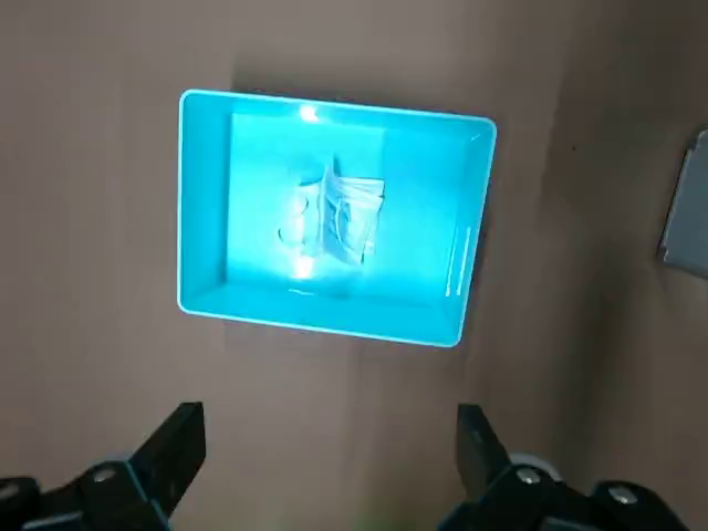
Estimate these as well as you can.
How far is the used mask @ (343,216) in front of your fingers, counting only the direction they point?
approx. 39.0 centimetres
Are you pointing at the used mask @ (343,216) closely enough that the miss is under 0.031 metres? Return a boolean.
false
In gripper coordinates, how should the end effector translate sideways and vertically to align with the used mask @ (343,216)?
left by 1.4 centimetres, up by 7.1 centimetres
